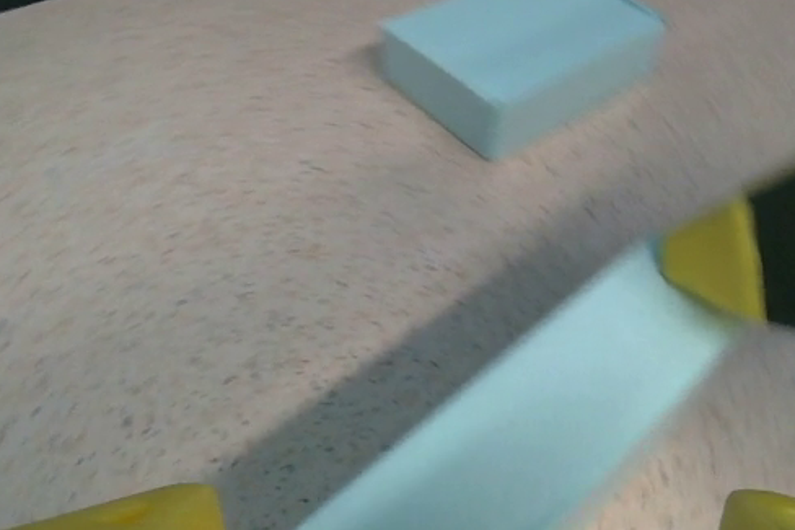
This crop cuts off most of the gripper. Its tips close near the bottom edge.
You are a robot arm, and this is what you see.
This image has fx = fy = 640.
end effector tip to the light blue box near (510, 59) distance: 32 centimeters
